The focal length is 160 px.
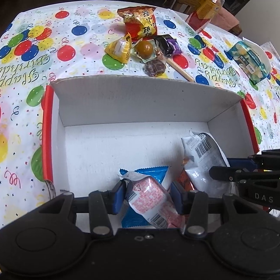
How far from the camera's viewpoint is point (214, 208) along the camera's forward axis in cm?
8.4

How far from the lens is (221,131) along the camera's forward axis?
0.904 feet

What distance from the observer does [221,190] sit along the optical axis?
0.609 ft

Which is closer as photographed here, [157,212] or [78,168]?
[157,212]

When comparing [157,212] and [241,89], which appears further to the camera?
[241,89]

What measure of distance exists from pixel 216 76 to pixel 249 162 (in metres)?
0.295

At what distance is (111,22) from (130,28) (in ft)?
0.232

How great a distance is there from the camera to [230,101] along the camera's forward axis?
23.1 centimetres

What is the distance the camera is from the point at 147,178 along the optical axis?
0.136 meters

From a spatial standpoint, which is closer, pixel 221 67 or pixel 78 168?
pixel 78 168

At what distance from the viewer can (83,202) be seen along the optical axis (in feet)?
0.303

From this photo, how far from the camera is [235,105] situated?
0.773ft

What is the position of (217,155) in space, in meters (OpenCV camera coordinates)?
(0.103, 0.021, 0.195)

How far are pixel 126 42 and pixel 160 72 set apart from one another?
0.308ft

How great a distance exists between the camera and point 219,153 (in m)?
0.194

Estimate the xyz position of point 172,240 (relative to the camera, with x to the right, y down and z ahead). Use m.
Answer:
(0.012, 0.039, 0.053)

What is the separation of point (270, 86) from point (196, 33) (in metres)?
0.400
